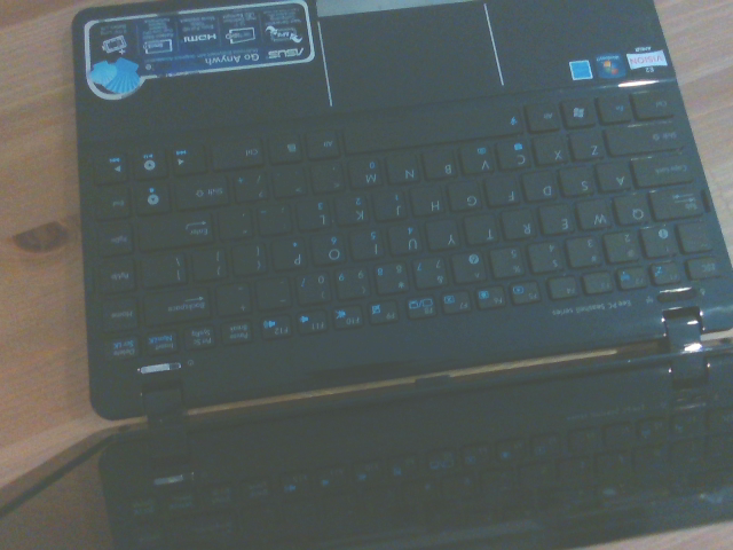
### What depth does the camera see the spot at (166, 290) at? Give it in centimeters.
About 31.0 centimeters

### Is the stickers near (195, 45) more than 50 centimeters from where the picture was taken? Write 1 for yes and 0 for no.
0

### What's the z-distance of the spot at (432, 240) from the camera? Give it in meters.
About 0.320 meters

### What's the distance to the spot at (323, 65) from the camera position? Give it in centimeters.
About 34.0 centimeters

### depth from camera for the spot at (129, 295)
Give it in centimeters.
About 30.9 centimeters

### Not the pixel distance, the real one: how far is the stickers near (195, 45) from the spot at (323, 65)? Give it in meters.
About 0.063 meters

